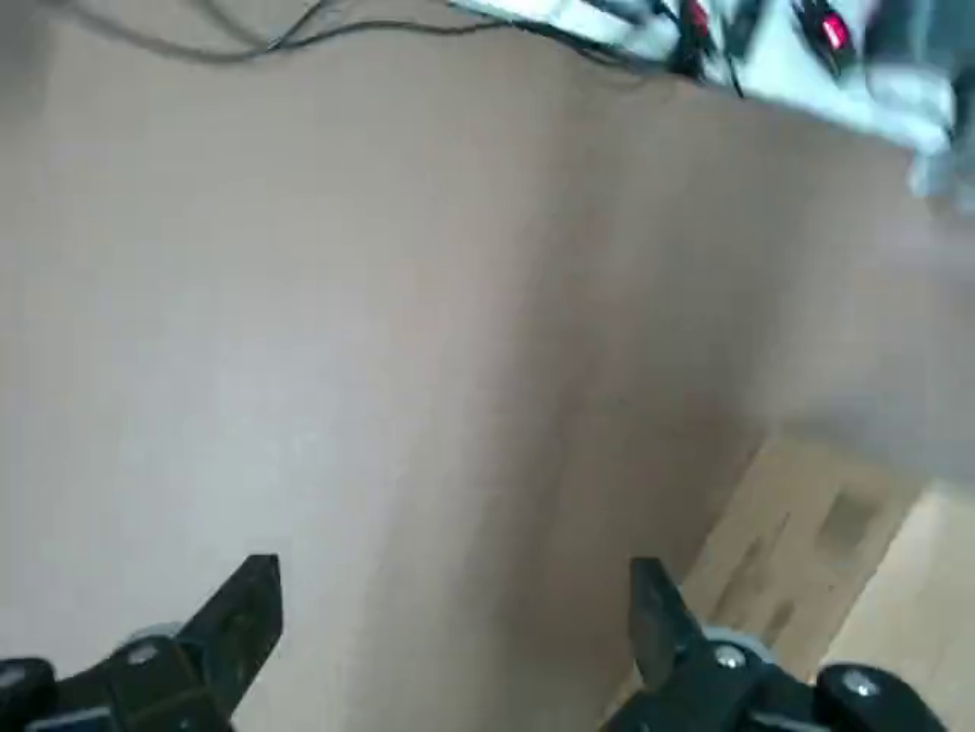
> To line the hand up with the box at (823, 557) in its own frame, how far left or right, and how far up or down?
10.6 inches to the right, then 5.3 inches down
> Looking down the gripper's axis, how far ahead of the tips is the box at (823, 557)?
~12.0 inches
